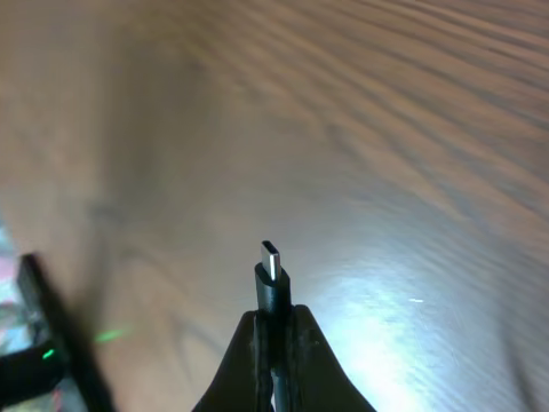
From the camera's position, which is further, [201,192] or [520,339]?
[201,192]

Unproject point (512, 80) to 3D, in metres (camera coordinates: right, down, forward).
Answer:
(0.113, -0.060, 0.177)

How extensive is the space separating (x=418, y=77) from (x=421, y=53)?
0.042 feet

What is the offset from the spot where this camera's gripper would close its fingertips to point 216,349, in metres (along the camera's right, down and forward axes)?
(-0.046, 0.086, 0.215)

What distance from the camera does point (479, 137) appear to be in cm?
18.6

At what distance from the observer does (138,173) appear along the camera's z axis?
0.386 metres

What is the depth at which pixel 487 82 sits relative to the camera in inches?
7.25

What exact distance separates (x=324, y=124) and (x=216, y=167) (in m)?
0.106

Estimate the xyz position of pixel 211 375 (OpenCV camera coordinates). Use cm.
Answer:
(-5.5, 14.5, 31.6)

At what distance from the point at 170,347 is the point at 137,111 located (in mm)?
242

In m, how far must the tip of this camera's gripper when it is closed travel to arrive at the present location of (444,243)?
0.138

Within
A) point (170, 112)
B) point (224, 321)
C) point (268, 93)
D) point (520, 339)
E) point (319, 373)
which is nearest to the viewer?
point (319, 373)

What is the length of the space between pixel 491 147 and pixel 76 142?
18.91 inches

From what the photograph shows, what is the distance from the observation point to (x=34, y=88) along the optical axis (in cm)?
58.3

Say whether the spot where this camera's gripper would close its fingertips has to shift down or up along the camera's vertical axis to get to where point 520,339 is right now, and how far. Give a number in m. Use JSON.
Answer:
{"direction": "down", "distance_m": 0.028}

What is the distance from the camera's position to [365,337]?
226 millimetres

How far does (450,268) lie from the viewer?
19.5cm

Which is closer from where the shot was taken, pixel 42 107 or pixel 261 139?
pixel 261 139

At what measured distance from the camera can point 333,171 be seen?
0.239 m

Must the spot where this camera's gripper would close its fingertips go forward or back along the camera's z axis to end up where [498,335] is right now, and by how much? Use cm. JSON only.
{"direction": "forward", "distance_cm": 8.7}

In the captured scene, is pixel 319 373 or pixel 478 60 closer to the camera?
pixel 319 373

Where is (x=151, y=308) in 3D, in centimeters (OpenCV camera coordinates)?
(-12.4, 10.3, 37.2)

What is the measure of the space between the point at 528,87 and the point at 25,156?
68.9 cm

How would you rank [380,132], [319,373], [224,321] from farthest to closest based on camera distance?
[224,321] → [380,132] → [319,373]

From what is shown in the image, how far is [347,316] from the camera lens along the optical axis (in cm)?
23.3

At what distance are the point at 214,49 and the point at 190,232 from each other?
6.27 inches

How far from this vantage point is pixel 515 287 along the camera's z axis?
177mm
